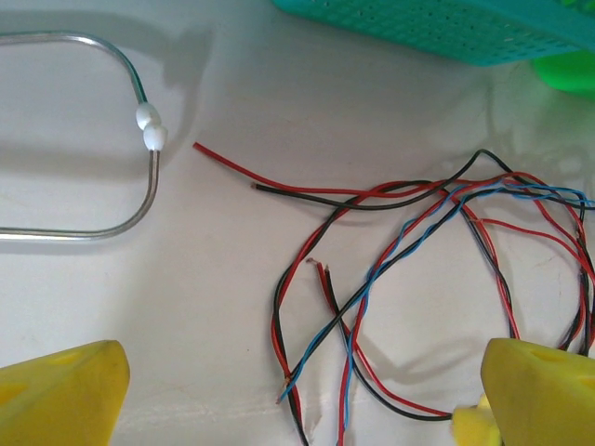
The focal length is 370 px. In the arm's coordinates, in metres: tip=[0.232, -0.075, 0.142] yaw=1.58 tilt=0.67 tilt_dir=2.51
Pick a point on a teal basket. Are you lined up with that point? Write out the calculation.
Teal basket: at (474, 32)
Spot straight below the gripper: (208, 299)
Gap right in the picture: about 0.143 m
Gap up in the picture: about 0.157 m
Picture right, in the arm's axes = (cos(yaw), sin(yaw)) = (cos(1.58), sin(1.58)) = (-0.009, 1.000)
Picture up, in the arm's axes = (-sin(yaw), cos(yaw)) = (-1.000, -0.009)
Move = gap right * picture right + gap up * picture up = 0.143 * (-0.009, 1.000) + 0.157 * (-1.000, -0.009) = (-0.158, 0.142) m
Goal = tip + move = (0.232, -0.075) + (-0.158, 0.142) = (0.074, 0.067) m
Distance to move = sqrt((-0.158)^2 + 0.142^2) = 0.212 m
Lined up (within 0.02 m)? 0.212 >= 0.02, so no
